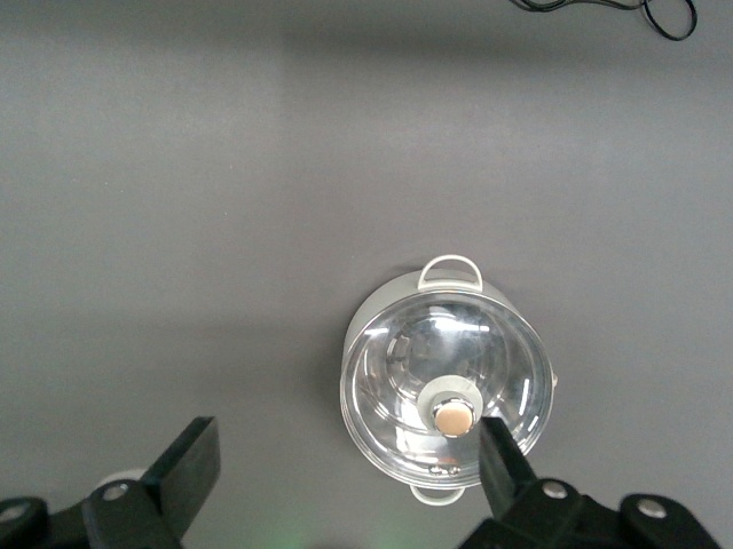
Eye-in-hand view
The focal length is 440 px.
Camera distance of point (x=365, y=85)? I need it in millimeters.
It's roughly 565 mm from the lens.
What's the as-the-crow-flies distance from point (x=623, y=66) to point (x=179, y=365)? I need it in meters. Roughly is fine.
Looks like 0.72 m.
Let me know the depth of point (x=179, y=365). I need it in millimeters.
It's about 635 mm away.
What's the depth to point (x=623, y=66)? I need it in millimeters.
The depth is 560 mm.
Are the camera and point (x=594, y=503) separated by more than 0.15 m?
no
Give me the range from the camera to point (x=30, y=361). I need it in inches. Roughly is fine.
It's roughly 25 in from the lens.
